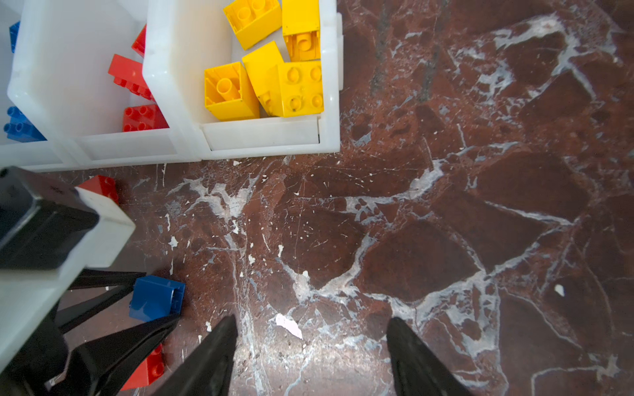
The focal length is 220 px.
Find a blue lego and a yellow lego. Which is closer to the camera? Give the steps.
Blue lego: at (157, 296), depth ≈ 19.4 cm
Yellow lego: at (254, 17), depth ≈ 21.5 cm
Depths: 19.4 < 21.5
Answer: blue lego
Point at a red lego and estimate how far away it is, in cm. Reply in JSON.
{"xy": [148, 372], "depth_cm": 18.9}
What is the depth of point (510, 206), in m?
0.17
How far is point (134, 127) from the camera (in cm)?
21.9
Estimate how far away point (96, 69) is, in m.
0.22
